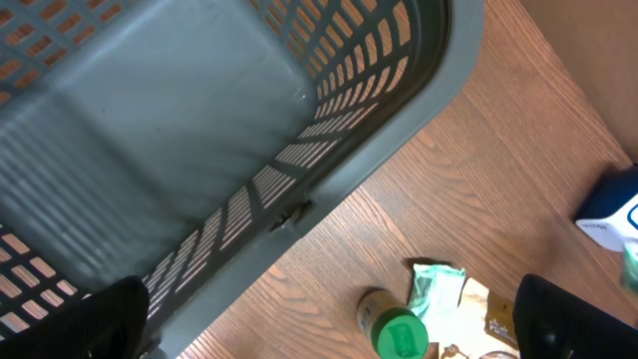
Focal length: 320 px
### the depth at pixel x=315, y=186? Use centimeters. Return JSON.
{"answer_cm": 16.2}

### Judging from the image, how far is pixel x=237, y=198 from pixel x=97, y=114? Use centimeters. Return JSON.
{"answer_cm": 18.9}

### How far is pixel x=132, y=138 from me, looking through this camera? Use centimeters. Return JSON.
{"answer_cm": 37.3}

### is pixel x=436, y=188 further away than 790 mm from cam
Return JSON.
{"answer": false}

